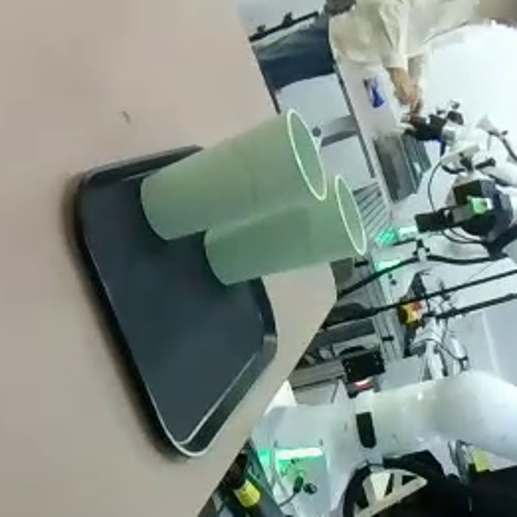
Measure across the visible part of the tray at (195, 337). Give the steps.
True size ≈ 26.3 cm
Opposite edges: (122, 163), (232, 411)
Size in the image = √((232 − 122)² + (411 − 163)²) = 271 px
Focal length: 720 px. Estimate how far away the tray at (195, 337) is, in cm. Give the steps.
Depth = focal length × true size ÷ size in the image = 720 × 26.3 ÷ 271 = 69.9 cm
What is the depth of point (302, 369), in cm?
274.4
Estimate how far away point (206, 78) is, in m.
0.904
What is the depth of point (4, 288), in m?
0.460
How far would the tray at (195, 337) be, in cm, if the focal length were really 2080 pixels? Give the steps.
Depth = focal length × true size ÷ size in the image = 2080 × 26.3 ÷ 271 = 201.9 cm
